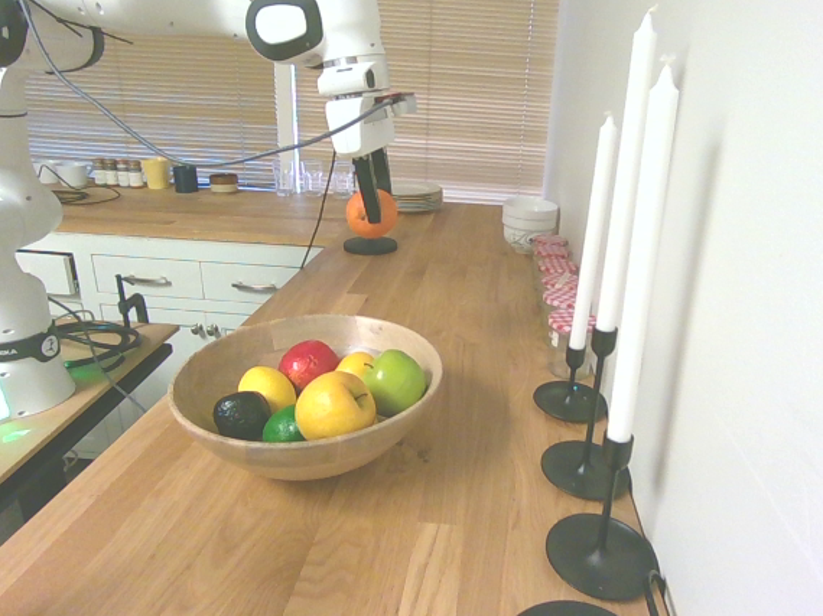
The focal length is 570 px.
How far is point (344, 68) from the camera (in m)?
0.746
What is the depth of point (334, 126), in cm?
72.3
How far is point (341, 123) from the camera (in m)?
0.721
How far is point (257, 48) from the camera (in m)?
0.760
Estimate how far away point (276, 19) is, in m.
0.734
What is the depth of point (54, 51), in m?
0.821
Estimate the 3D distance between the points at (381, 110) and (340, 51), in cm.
12.1
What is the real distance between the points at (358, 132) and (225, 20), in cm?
32.8
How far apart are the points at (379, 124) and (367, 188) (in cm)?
9.7
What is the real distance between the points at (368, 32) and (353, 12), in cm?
3.2
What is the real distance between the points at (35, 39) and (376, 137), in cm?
48.8
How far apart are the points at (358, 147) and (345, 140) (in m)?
0.018
